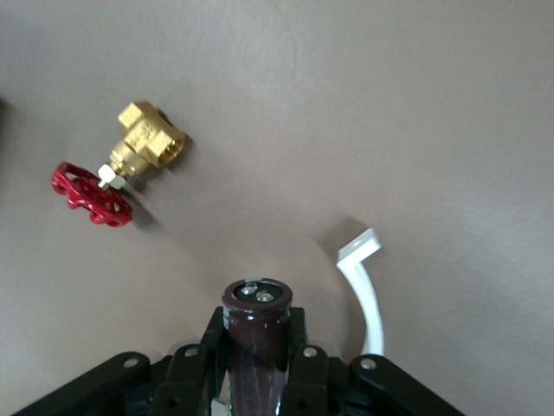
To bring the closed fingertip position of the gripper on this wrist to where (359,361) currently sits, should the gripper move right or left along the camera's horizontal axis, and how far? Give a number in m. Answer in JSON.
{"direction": "right", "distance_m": 0.037}

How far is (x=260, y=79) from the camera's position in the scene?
0.205 metres

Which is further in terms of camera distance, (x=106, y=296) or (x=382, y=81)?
(x=106, y=296)

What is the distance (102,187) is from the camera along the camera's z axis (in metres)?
0.205

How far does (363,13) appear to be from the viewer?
0.189 meters

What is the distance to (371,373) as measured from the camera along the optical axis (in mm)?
105

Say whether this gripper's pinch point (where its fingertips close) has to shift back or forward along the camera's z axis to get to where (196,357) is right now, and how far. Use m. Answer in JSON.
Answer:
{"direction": "back", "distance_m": 0.049}

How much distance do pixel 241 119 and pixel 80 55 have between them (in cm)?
11.7

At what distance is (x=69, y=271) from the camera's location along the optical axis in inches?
9.89

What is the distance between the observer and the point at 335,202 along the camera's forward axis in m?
0.210

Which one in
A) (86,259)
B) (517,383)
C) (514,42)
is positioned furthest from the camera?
(86,259)

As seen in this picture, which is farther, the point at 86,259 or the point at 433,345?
the point at 86,259

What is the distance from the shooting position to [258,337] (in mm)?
131

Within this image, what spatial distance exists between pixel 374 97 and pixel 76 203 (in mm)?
180

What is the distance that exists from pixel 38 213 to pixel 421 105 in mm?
273

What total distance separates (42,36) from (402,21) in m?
0.230

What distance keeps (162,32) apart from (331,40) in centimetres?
10.6

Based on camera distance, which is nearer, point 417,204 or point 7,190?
point 417,204

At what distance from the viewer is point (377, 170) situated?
0.203 m

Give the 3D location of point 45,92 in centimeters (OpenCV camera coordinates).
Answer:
(-16.1, -8.2, 22.9)

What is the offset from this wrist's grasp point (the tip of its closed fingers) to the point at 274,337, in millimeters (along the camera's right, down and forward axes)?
(8, -12, -31)

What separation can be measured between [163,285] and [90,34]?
17.5cm

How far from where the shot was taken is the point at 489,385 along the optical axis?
0.215 metres

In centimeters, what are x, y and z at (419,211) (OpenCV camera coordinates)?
(8.5, 0.0, 20.3)

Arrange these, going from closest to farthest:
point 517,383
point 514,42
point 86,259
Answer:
point 514,42
point 517,383
point 86,259

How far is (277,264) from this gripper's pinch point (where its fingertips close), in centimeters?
6.6

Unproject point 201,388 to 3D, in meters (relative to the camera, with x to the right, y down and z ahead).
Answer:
(-0.022, 0.050, 0.094)
